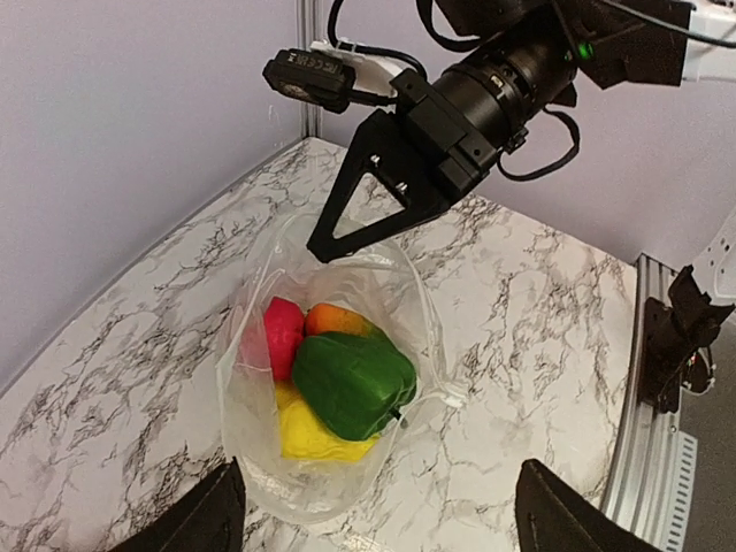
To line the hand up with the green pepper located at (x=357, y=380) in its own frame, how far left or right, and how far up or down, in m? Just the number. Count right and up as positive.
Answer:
[-0.013, -0.075]
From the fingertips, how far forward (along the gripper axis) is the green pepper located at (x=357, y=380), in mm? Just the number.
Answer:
139
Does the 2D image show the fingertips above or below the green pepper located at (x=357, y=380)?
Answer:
below
